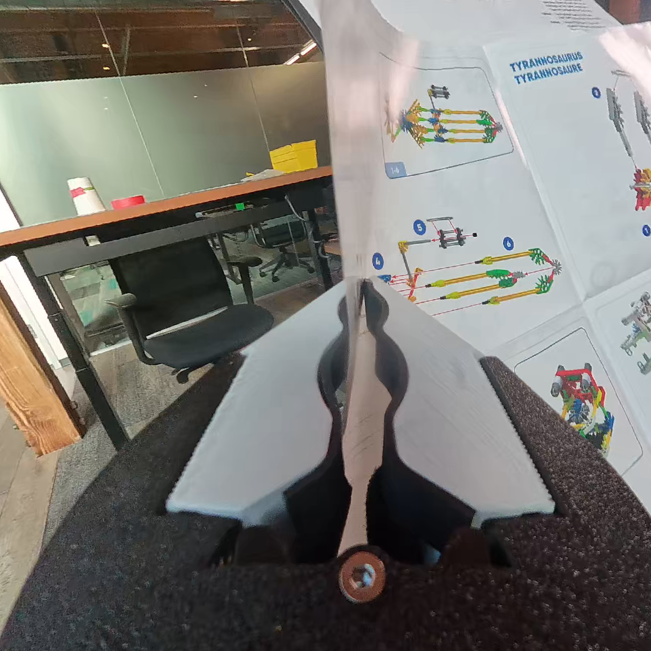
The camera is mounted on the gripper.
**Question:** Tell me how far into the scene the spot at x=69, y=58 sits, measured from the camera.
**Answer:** Around 287.7 cm.

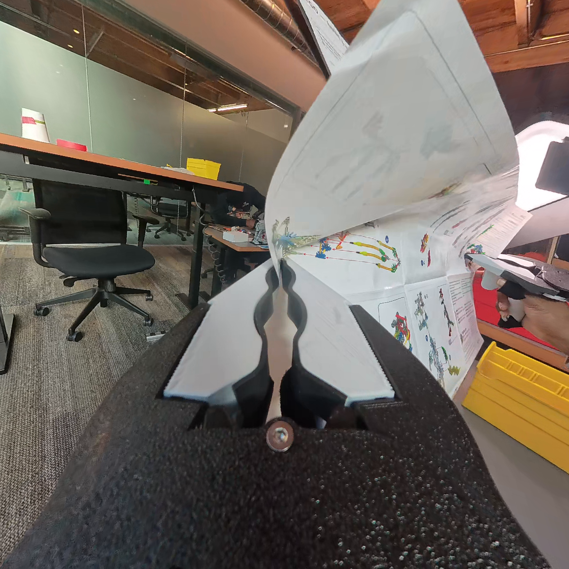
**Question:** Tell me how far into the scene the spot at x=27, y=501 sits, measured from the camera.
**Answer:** Around 73.6 cm.

